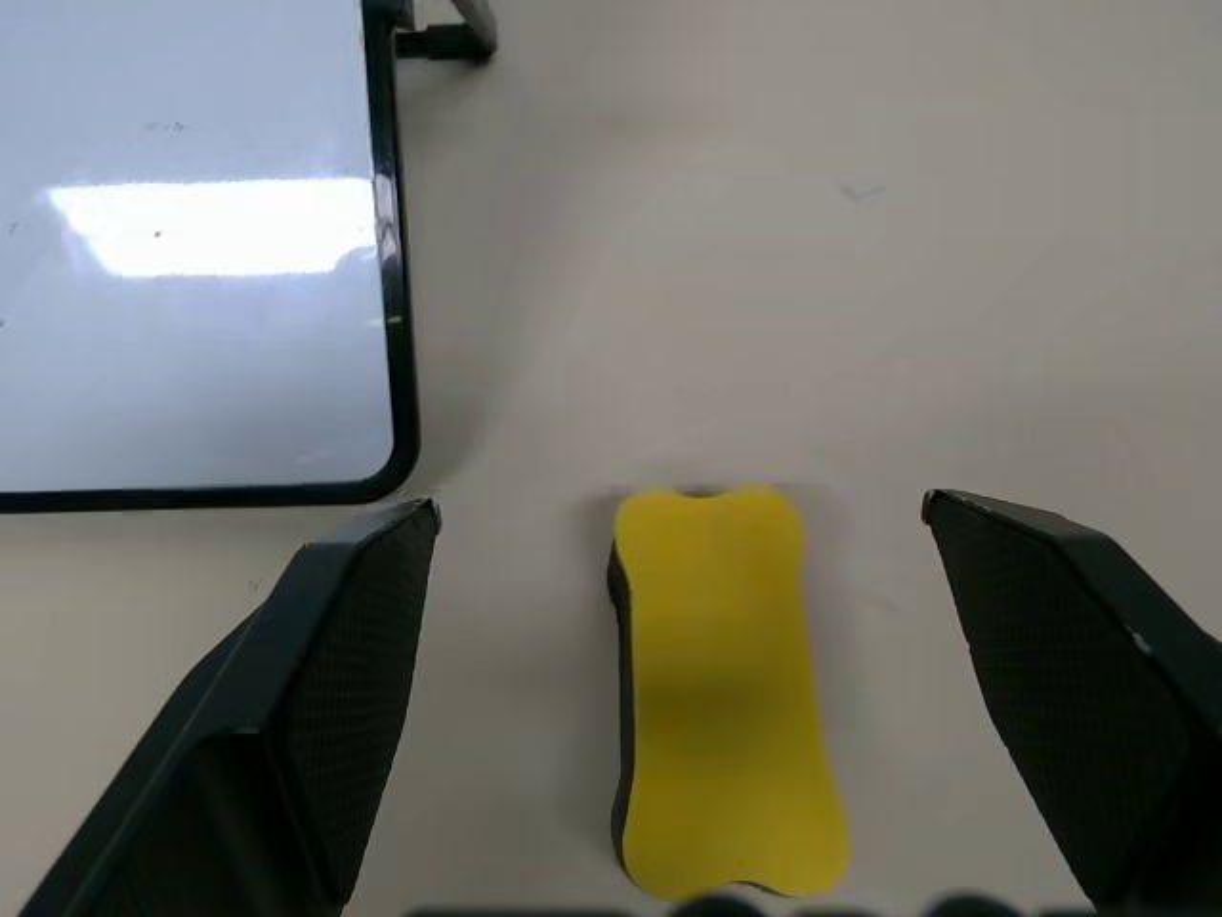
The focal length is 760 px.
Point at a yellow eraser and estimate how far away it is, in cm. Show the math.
Position in the image: (722, 688)
Opposite edges: (620, 697), (815, 691)
Span in the image = √((815 - 620)² + (697 - 691)²) = 195 px
Physical span ≈ 3.7 cm
Depth = focal length × physical span / span in the image = 760 × 3.7 / 195 = 14.4 cm
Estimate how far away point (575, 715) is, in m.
0.156
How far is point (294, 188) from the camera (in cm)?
15.4
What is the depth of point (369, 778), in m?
0.075
